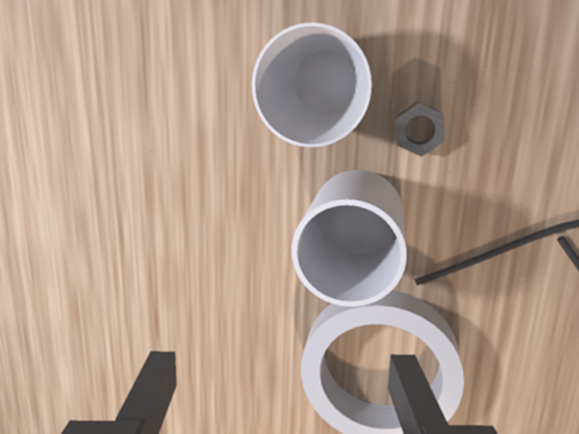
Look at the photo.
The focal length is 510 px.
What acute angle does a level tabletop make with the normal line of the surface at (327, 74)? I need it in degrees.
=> 90 deg
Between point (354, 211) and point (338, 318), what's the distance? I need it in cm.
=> 6.7cm
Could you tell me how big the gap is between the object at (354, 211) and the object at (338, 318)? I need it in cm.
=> 2.4cm
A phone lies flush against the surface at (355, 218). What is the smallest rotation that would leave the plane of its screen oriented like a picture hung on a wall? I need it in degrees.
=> 90 deg
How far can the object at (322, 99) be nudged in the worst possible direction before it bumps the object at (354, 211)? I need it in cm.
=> 2.5cm
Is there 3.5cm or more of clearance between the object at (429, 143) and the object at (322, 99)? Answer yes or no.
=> no
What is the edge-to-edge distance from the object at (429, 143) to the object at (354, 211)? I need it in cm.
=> 2.2cm
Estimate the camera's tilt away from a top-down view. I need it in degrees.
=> 21 deg
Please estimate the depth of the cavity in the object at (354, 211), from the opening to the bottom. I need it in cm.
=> 6.4cm
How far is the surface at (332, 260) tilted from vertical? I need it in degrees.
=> 0 deg
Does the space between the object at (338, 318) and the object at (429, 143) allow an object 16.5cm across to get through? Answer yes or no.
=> no
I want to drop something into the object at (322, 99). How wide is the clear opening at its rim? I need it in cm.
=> 5.5cm
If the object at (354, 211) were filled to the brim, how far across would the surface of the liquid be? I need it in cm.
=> 5.1cm
